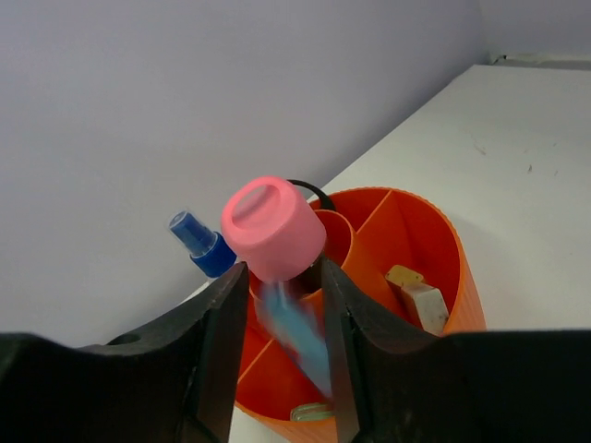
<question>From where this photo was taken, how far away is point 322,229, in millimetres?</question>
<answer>approximately 172 millimetres</answer>
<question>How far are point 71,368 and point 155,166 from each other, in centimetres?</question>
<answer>approximately 37.1 centimetres</answer>
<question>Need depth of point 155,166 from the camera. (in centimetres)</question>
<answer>approximately 38.1 centimetres</answer>
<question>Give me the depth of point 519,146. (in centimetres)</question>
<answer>approximately 32.0 centimetres</answer>
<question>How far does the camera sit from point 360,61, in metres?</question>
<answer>approximately 0.429 metres</answer>
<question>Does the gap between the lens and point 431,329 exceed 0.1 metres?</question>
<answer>yes</answer>
